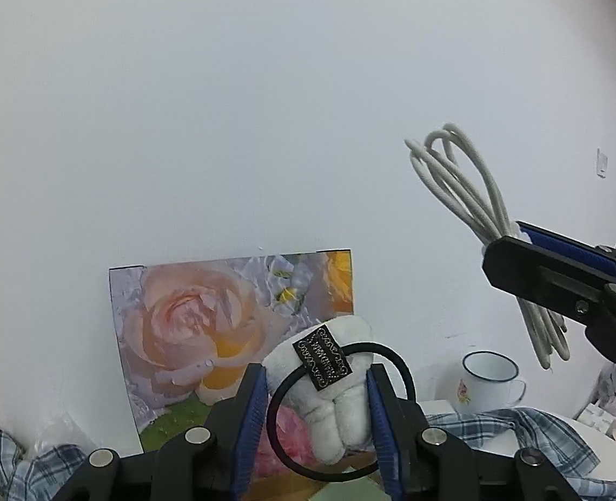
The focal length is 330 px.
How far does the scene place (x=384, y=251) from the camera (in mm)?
476

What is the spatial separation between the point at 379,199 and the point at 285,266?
0.556 ft

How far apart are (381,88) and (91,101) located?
382 millimetres

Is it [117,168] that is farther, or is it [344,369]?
[117,168]

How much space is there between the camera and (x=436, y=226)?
19.90 inches

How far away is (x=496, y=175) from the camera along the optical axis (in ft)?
1.789

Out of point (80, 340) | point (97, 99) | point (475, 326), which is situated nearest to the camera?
point (97, 99)

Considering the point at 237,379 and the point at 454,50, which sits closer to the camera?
the point at 237,379

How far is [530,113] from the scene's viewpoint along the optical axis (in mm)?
564

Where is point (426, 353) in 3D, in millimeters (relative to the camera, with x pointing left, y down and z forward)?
(-215, 183, 551)

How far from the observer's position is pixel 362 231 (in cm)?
45.7

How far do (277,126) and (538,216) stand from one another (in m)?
0.604

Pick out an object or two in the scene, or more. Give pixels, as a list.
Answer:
- white plush hair tie (335, 398)
- plaid cloth (532, 441)

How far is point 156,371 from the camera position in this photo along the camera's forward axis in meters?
0.343

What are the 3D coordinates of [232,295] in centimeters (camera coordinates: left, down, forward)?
(8.7, 5.1, 37.6)

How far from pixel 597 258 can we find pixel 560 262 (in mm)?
32

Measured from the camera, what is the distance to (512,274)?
0.094 m

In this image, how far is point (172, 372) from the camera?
349mm
